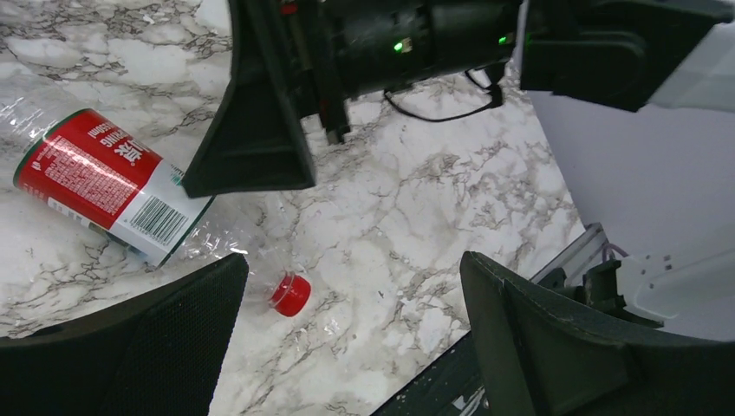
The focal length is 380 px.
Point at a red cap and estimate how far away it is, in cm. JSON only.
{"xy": [289, 298], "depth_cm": 28.5}
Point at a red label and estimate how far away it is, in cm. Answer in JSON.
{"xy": [87, 166], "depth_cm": 21.3}
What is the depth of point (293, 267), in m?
0.341
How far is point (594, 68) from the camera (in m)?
0.187
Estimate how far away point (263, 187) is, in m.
0.208
